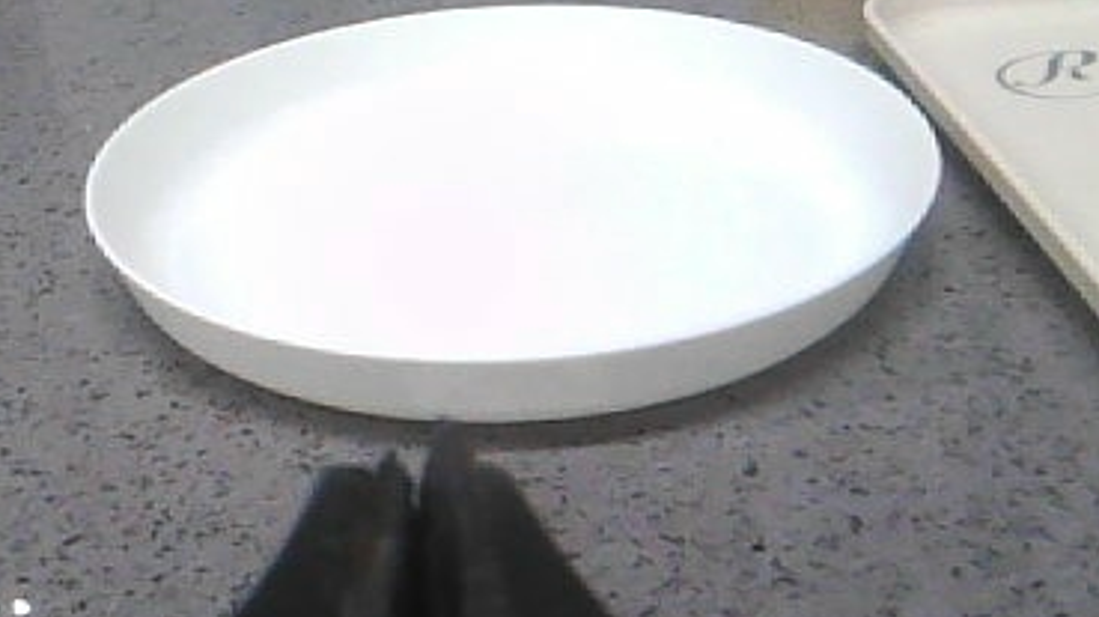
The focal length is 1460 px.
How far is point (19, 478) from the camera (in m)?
0.261
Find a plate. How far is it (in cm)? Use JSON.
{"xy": [489, 213], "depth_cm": 34.1}
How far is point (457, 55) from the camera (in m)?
0.415
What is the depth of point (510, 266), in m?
0.316
